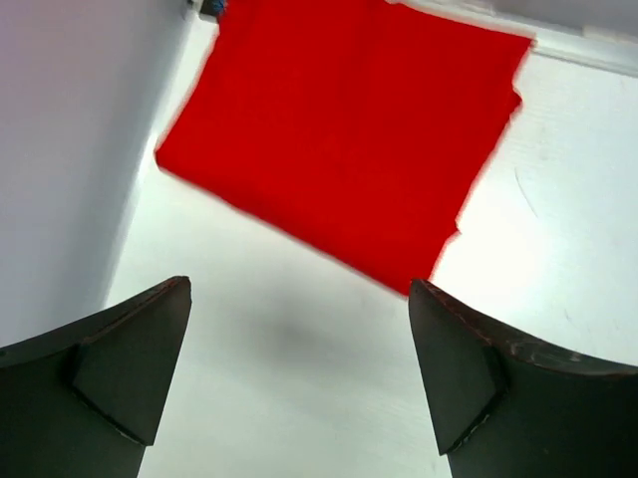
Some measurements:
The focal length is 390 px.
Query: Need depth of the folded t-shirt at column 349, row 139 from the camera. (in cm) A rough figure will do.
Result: ~33 cm.
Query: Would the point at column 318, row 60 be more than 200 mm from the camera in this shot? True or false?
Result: True.
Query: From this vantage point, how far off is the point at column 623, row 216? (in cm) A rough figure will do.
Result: ~30 cm.
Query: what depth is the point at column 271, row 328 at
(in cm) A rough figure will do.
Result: ~34 cm.
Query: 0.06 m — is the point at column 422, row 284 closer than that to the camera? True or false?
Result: False.
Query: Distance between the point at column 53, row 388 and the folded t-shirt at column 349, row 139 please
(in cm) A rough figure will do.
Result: ~30 cm.
